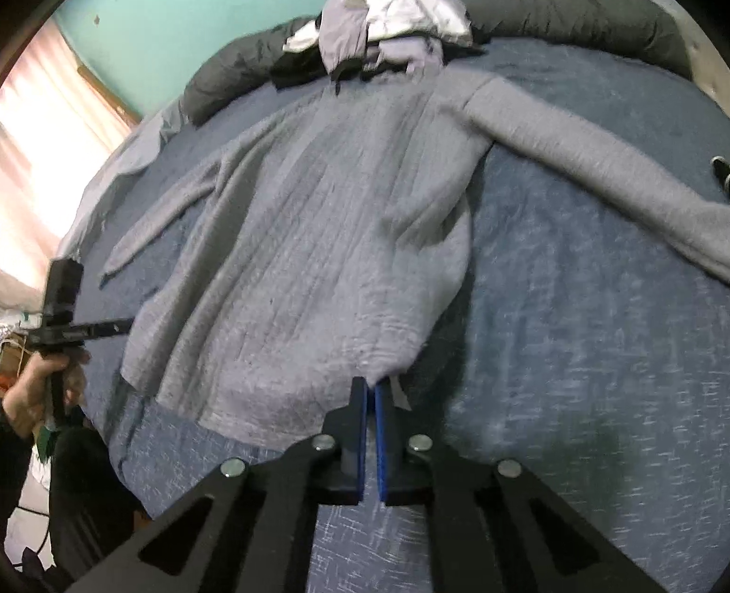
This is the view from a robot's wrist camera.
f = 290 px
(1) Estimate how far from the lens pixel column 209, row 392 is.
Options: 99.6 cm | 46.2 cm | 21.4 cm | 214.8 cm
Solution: 21.4 cm
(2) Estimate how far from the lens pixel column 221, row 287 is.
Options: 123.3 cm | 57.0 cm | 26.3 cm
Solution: 26.3 cm
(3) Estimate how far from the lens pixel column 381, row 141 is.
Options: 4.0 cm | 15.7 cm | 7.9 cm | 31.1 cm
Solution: 31.1 cm
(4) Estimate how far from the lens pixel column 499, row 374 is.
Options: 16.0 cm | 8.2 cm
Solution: 16.0 cm
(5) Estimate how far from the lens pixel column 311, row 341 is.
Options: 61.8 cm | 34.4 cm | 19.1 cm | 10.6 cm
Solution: 19.1 cm
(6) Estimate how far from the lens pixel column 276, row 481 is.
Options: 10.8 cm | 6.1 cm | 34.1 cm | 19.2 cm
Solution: 6.1 cm
